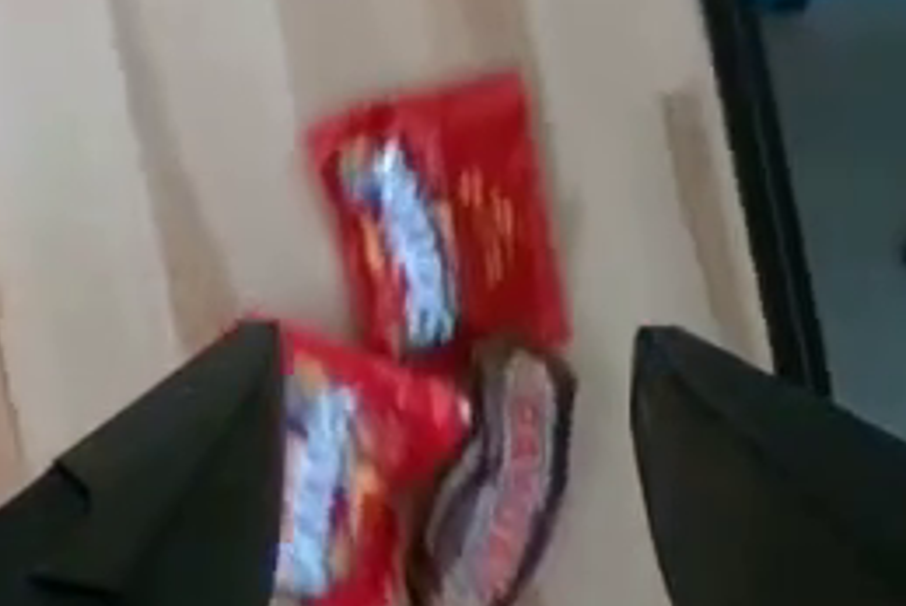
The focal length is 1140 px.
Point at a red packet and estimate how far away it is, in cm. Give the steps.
Pixel: (425, 159)
Opposite edges: (412, 93), (461, 359)
Span in the image = √((461 − 412)² + (359 − 93)²) = 270 px
Physical span ≈ 7.7 cm
Depth = focal length × physical span / span in the image = 1140 × 7.7 / 270 = 32.5 cm
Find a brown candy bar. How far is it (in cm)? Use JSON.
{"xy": [477, 548], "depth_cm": 30.6}
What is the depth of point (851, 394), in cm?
137.7
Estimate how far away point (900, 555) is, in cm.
6.5
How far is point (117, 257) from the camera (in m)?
0.306
